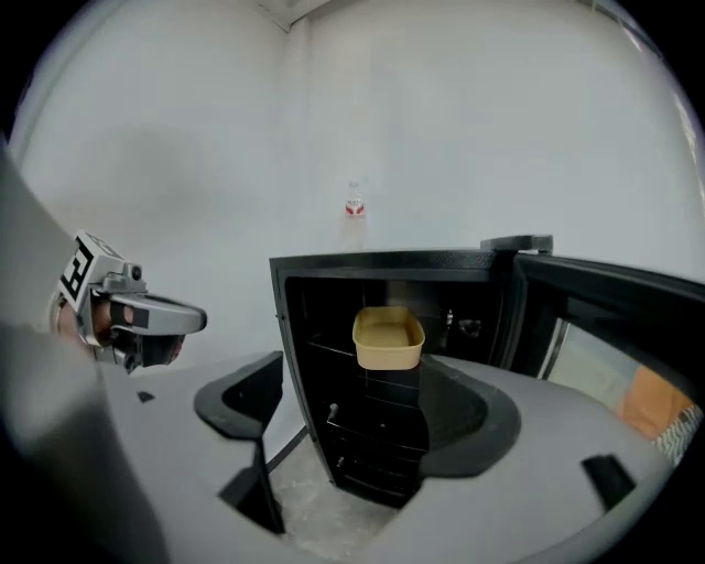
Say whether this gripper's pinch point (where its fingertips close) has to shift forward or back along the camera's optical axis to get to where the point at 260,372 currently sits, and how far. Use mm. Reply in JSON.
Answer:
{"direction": "back", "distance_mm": 45}

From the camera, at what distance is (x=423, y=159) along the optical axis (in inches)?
16.94

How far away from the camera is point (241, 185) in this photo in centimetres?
50.1

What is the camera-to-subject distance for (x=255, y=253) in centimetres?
58.1

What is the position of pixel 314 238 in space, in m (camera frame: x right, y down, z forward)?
(-0.159, -0.163, 0.661)

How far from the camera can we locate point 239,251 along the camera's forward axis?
1.722 feet

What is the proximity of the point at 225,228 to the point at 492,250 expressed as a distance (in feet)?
2.237

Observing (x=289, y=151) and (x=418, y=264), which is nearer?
(x=418, y=264)

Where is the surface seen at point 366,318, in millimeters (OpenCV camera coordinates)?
(29, 91, 363)

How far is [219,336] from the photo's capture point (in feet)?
1.507

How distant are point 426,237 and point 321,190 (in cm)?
43.8

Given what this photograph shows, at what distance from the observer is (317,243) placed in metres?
0.665

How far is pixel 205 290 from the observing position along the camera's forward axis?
0.424 meters

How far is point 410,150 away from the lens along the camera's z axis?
44.0 centimetres

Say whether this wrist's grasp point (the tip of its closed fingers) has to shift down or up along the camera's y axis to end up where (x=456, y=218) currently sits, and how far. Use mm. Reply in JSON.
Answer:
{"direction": "up", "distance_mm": 229}

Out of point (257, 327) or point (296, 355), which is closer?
point (296, 355)

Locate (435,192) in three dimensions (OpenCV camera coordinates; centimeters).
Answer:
(24.8, -26.0, 44.0)

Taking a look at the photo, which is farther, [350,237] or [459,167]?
[350,237]

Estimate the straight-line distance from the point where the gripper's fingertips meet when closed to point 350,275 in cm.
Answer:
12.8

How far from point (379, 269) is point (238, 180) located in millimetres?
637

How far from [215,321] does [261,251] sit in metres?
0.307

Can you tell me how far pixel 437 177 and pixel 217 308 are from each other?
0.815 m

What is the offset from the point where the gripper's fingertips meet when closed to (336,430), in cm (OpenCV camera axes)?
(-4.2, 38.5, 27.3)

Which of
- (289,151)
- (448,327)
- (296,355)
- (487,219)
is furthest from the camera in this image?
(289,151)

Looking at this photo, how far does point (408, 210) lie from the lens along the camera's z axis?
0.490m

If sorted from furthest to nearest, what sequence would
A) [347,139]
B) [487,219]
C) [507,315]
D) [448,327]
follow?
[347,139]
[487,219]
[448,327]
[507,315]

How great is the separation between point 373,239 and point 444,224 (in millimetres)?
232
